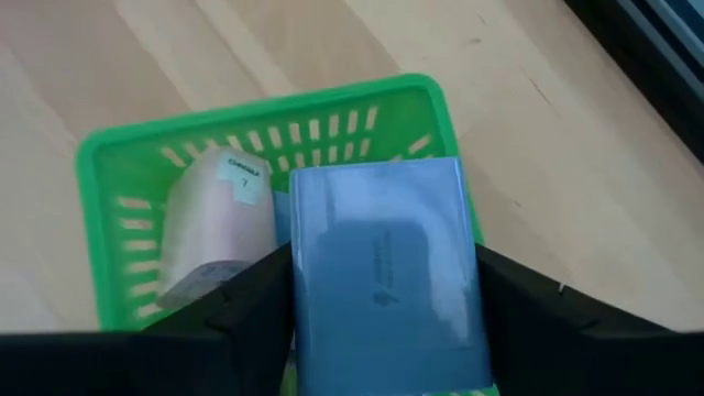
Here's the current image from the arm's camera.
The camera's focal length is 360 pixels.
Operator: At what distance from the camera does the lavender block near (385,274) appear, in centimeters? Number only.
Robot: 8
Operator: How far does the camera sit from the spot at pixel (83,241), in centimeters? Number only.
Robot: 15
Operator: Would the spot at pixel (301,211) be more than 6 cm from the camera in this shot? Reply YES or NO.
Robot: YES.
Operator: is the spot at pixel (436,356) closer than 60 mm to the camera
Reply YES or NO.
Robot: NO.
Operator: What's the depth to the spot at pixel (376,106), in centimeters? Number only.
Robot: 12
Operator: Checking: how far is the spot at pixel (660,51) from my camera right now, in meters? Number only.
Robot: 0.18
